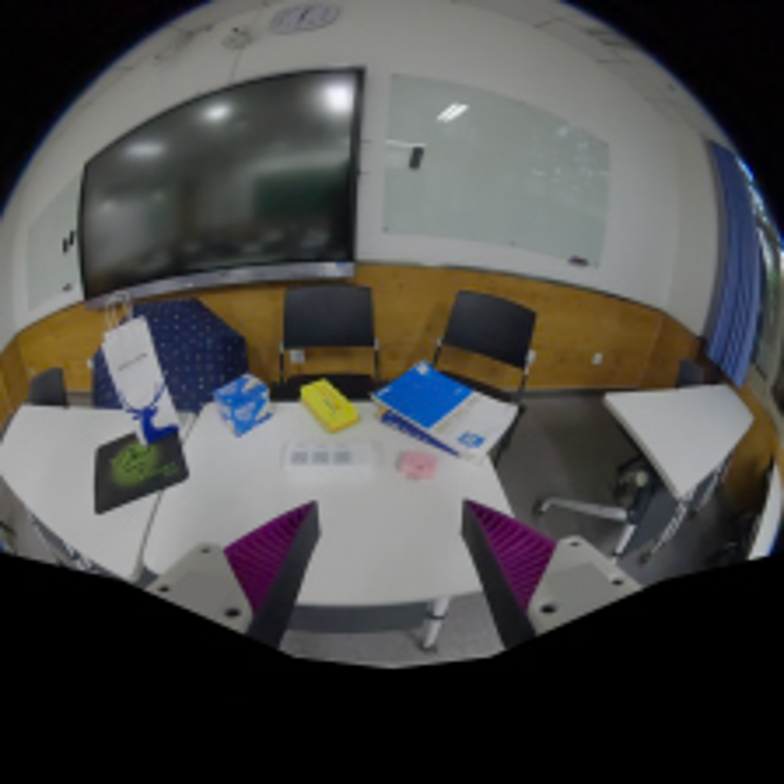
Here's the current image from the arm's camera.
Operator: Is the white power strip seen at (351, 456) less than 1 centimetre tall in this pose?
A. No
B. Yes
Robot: A. No
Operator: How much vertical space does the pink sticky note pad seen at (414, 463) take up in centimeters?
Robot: 1.9 centimetres
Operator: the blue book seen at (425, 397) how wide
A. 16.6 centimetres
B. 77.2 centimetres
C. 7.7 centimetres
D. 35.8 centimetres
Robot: A. 16.6 centimetres
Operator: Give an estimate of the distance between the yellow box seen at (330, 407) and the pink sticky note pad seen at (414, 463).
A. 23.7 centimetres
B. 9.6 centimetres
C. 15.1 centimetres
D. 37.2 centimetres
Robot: A. 23.7 centimetres
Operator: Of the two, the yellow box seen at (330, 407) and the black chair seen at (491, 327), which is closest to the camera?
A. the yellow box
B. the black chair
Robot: A. the yellow box
